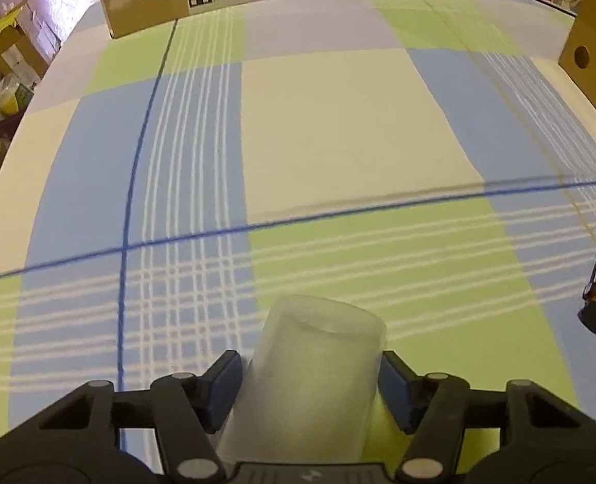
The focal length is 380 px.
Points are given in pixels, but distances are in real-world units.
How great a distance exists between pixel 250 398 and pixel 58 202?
0.190 m

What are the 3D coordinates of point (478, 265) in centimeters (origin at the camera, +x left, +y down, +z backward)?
(-9.7, 1.1, -19.0)

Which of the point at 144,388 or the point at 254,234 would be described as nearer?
the point at 144,388

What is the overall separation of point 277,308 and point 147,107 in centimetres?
20.7

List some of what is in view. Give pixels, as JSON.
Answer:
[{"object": "clear cup", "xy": [310, 376]}]

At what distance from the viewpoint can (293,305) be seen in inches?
5.86

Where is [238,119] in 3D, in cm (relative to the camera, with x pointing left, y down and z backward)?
(4.1, -8.5, -25.4)

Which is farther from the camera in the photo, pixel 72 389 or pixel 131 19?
pixel 131 19

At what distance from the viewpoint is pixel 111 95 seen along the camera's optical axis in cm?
28.2

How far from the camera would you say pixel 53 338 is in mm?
172

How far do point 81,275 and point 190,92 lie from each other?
0.533 feet

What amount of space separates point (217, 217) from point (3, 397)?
0.533ft

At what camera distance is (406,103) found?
0.860 feet

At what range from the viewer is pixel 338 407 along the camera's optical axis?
0.415 feet

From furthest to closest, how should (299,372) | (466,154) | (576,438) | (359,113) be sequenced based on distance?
(359,113)
(466,154)
(299,372)
(576,438)

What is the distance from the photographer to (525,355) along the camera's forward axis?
161mm

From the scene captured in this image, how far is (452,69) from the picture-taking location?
29.1 cm

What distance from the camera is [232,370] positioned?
5.11 inches
